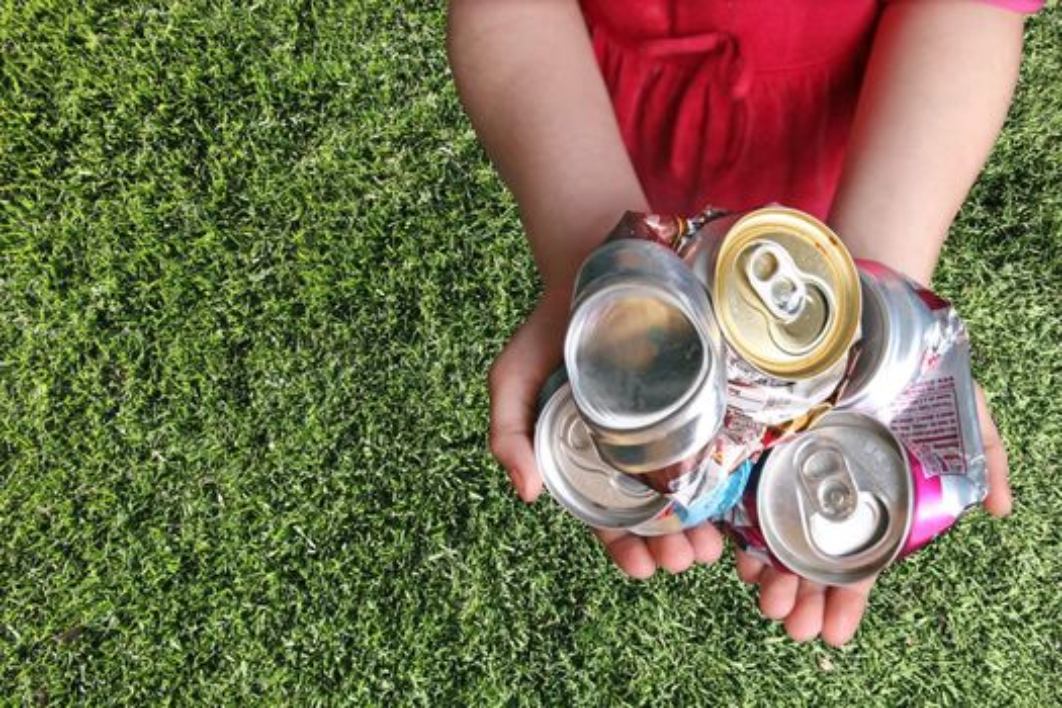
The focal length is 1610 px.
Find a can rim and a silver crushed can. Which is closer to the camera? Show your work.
Can rim: at (866, 553), depth ≈ 53.7 cm
Silver crushed can: at (646, 365), depth ≈ 47.4 cm
Depths: 47.4 < 53.7
Closer to the camera: silver crushed can
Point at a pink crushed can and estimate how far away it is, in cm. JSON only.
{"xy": [844, 500], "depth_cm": 55.1}
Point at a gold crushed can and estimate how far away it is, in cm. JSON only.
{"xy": [779, 308], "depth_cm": 48.6}
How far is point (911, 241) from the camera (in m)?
0.582
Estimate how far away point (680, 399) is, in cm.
46.3
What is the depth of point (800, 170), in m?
0.625
